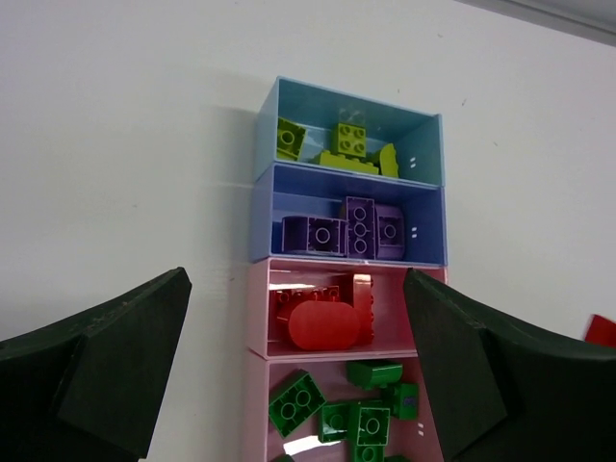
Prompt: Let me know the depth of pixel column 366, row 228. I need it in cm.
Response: It's about 37.7 cm away.

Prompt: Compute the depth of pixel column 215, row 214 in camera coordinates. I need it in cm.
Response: Somewhere near 34.1 cm.

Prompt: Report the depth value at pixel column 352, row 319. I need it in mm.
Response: Estimated at 311 mm.

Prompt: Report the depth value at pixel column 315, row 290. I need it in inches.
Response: Roughly 13.5 in.

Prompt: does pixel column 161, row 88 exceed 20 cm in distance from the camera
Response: Yes.

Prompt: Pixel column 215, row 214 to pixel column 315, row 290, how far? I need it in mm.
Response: 114 mm

